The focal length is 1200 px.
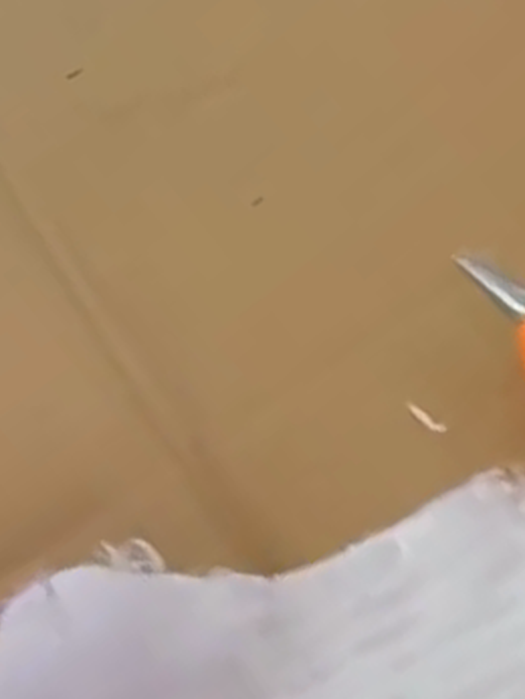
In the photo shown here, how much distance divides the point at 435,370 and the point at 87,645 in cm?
10.1

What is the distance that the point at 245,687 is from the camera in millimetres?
254

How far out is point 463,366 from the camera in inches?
11.34

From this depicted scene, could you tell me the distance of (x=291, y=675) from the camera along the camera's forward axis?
255 millimetres

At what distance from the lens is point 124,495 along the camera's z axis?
0.945 ft

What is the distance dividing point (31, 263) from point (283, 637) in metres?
0.128

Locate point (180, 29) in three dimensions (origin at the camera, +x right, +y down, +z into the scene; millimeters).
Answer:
(-25, -97, 360)

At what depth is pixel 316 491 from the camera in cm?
28.1

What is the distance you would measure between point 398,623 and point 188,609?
4.5cm

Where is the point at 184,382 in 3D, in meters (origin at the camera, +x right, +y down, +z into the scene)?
(-0.019, 0.008, 0.305)

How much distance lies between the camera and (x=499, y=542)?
0.261m

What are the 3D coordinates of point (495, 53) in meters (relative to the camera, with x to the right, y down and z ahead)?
(0.068, -0.086, 0.341)

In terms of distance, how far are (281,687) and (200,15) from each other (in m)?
0.203

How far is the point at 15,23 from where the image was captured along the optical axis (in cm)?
36.7

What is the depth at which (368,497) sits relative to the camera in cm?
27.7

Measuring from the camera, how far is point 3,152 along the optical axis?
1.133ft
